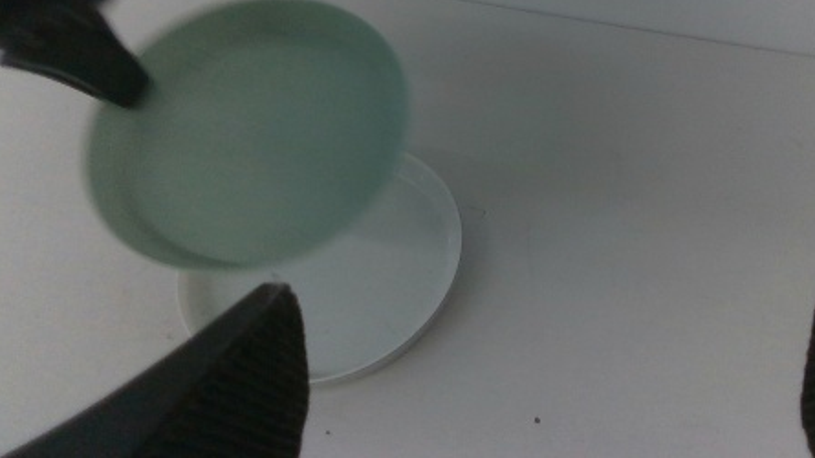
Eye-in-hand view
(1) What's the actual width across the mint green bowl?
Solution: 18.0 centimetres.
